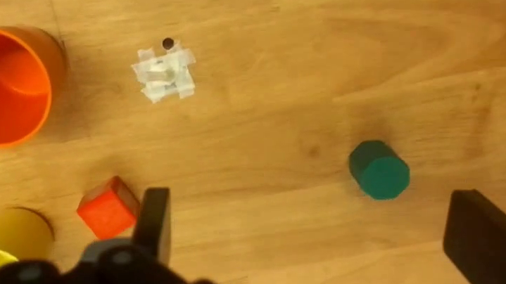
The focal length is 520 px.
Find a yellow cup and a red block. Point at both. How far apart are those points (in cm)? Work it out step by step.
Yellow cup: at (15, 237), depth ~ 39.8 cm
Red block: at (109, 204), depth ~ 41.5 cm
Difference in the image plane ~ 7.3 cm
Depth difference = 41.5 - 39.8 = 1.7 cm
Distance = sqrt(difference in the image plane**2 + depth difference**2) = sqrt(7.3**2 + 1.7**2) = 7.5 cm
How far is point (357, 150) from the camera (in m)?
0.43
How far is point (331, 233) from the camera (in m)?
0.46
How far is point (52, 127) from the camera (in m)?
0.42
